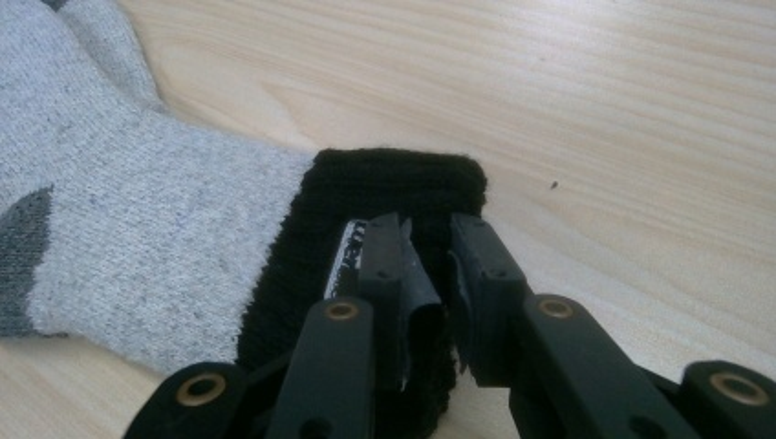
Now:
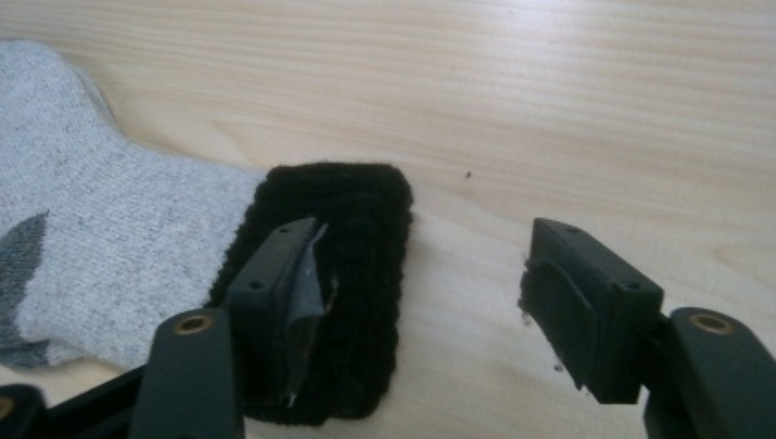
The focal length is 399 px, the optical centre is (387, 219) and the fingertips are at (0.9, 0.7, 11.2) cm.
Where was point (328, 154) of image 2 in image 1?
[394, 139]
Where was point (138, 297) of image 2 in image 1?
[167, 292]
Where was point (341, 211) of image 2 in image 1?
[413, 211]
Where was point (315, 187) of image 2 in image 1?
[380, 180]
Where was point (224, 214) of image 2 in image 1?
[265, 202]
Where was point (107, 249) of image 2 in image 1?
[126, 234]
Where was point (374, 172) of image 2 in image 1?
[452, 168]
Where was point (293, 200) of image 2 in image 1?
[352, 193]
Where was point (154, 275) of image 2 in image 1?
[185, 267]
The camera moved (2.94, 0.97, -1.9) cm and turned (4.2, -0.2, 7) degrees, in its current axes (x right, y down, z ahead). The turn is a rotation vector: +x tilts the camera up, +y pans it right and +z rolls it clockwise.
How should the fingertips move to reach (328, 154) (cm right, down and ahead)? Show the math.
Match in image 1: (394, 139)
Lens distortion: small
With the camera's turn undone = (394, 139) rotated by (-4.2, 0.2, -7) degrees = (387, 169)
Parallax in x = 387 - 328 = 59 px
Pixels from centre = 387 - 387 = 0 px
Depth = (focal length * move right - pixels from centre * move ahead) / parallax = (399 * 2.94 - 0 * (-1.9)) / 59 = (1173.06 - 0) / 59 = 1173.06 / 59 = 19.9 cm
Right of the camera = (x - centre x) * depth / focal length = (328 - 387) * 19.9 / 399 = -2.9 cm
Down from the camera = (y - centre y) * depth / focal length = (154 - 219) * 19.9 / 399 = -3.2 cm
Offset = (right, down, depth) - fingertips = (-2.9, -3.2, 19.9) - (0.9, 0.7, 11.2) = (-3.8, -3.9, 8.7) cm
Between the fingers? no
